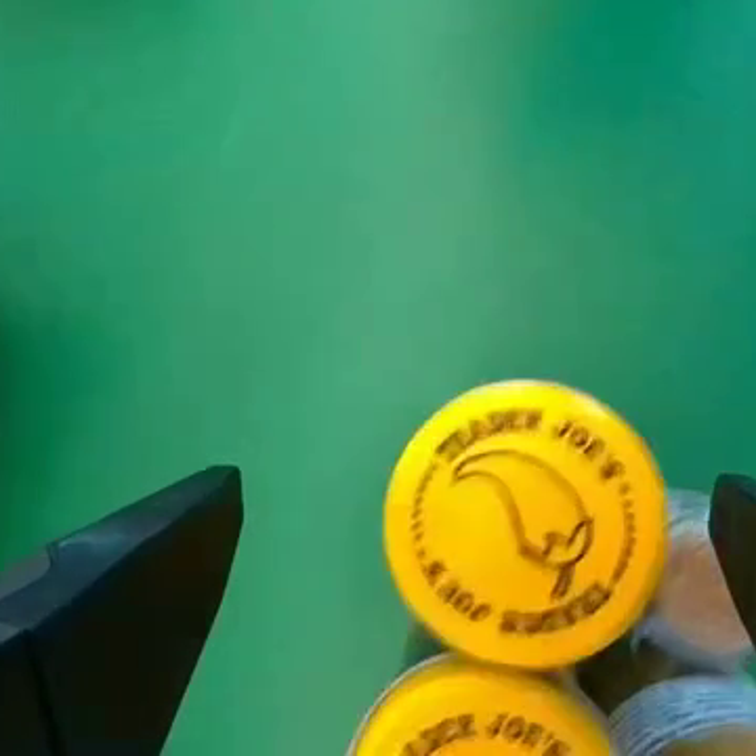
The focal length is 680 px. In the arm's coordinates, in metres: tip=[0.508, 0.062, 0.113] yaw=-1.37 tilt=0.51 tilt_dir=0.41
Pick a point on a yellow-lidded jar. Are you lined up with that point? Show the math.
Yellow-lidded jar: pixel (528, 523)
Going straight down, the gripper lands at: (478, 503)
Gap right in the picture ≈ 0.008 m
Gap up in the picture ≈ -0.004 m
Picture right, in the arm's axes = (cos(yaw), sin(yaw)) = (cos(-1.37), sin(-1.37)) = (0.199, -0.980)
Picture up, in the arm's axes = (-sin(yaw), cos(yaw)) = (0.980, 0.199)
Move = gap right × picture right + gap up × picture up = 0.008 × (0.199, -0.980) + (-0.004) × (0.980, 0.199) = (-0.002, -0.009) m
Goal = tip + move = (0.508, 0.062) + (-0.002, -0.009) = (0.506, 0.053) m
Distance to move = √((-0.002)² + (-0.009)²) = 0.009 m
Lined up (within 0.02 m)? 0.009 < 0.02, so yes
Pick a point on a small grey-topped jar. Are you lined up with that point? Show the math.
Small grey-topped jar: pixel (691, 712)
Going straight down, the gripper lands at: (478, 503)
Gap right in the picture ≈ 0.045 m
Gap up in the picture ≈ -0.047 m
Picture right, in the arm's axes = (cos(yaw), sin(yaw)) = (cos(-1.37), sin(-1.37)) = (0.199, -0.980)
Picture up, in the arm's axes = (-sin(yaw), cos(yaw)) = (0.980, 0.199)
Move = gap right × picture right + gap up × picture up = 0.045 × (0.199, -0.980) + (-0.047) × (0.980, 0.199) = (-0.037, -0.053) m
Goal = tip + move = (0.508, 0.062) + (-0.037, -0.053) = (0.471, 0.009) m
Distance to move = √((-0.037)² + (-0.053)²) = 0.065 m
Lined up (within 0.02 m)? 0.065 ≥ 0.02, so no
